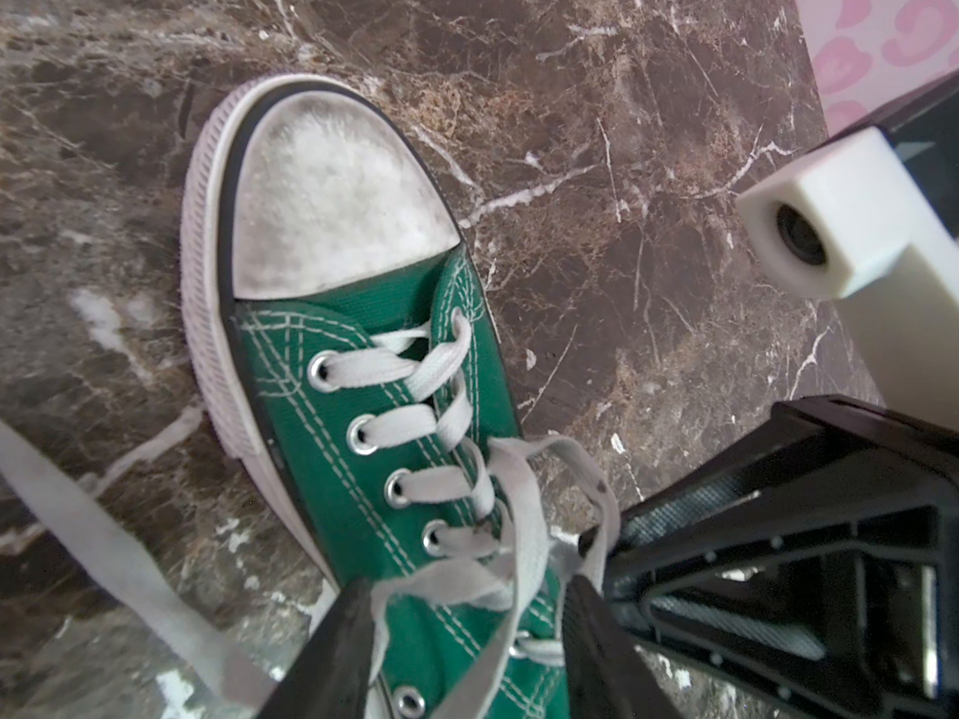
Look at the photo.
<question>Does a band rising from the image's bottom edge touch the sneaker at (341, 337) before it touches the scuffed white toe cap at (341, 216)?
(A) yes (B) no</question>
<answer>A</answer>
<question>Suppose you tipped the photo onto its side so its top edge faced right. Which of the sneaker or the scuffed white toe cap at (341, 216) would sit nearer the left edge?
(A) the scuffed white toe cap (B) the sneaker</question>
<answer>B</answer>
